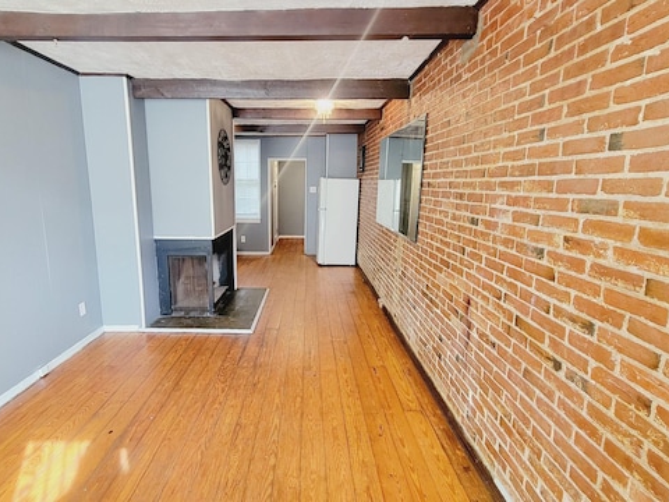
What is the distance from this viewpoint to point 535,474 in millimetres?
1540

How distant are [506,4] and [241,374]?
2867 millimetres

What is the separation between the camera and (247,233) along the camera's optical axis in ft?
24.5

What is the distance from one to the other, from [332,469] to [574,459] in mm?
1113

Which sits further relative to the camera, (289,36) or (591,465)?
(289,36)

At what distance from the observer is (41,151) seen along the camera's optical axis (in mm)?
2462

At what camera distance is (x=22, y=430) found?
1.93 meters

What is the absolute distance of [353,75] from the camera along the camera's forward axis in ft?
10.9

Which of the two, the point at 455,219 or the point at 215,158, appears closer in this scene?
the point at 455,219

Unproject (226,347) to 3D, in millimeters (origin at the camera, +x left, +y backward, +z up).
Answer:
(1030, -3138, -911)

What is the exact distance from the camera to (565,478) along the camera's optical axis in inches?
54.1

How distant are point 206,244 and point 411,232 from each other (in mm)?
2159

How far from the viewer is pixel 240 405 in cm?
233

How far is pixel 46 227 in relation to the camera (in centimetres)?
252

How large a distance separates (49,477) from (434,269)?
8.83 ft

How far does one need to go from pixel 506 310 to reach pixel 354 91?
261 cm

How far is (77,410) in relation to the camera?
214 centimetres

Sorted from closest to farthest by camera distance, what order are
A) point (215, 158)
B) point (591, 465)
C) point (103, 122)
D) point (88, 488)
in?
point (591, 465)
point (88, 488)
point (103, 122)
point (215, 158)

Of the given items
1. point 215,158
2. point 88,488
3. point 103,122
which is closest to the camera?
point 88,488

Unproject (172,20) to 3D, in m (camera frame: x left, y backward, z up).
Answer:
(0.98, -1.97, 1.38)

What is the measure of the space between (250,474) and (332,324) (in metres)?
2.12

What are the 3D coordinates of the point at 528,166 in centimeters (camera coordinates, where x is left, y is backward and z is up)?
(-84, -162, 37)

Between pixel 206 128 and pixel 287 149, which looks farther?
pixel 287 149
